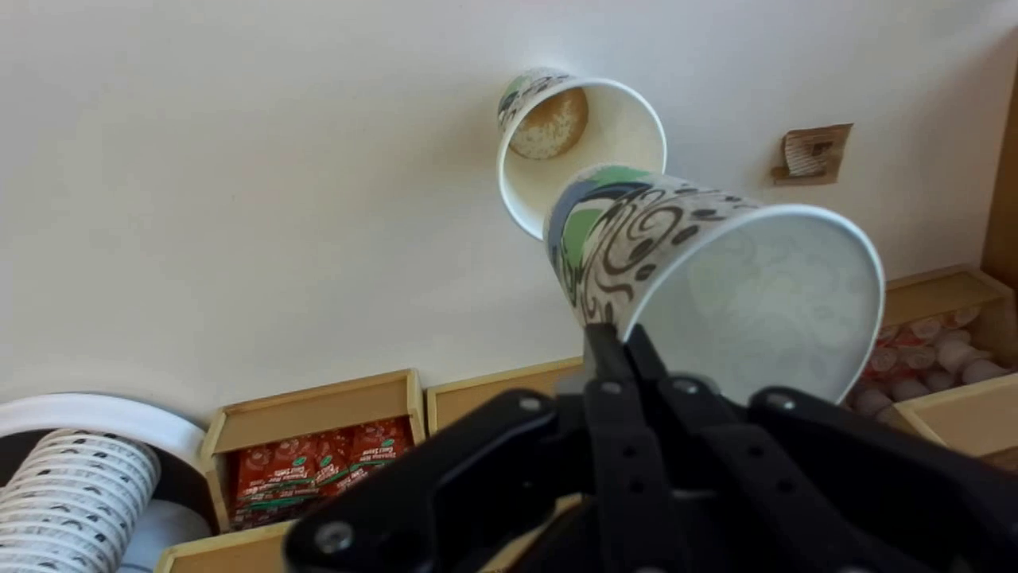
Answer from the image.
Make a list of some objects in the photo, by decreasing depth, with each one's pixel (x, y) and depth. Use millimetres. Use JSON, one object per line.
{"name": "wooden box", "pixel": [447, 403], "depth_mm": 500}
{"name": "wooden box", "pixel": [236, 426], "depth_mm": 470}
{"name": "red snack packet", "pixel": [375, 444], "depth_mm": 458}
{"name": "red snack packet", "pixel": [334, 450], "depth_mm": 455}
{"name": "red snack packet", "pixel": [253, 471], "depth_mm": 450}
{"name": "red snack packet", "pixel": [293, 463], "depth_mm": 449}
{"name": "wooden box", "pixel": [980, 420], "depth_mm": 405}
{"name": "white cup stack", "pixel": [75, 504], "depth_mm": 398}

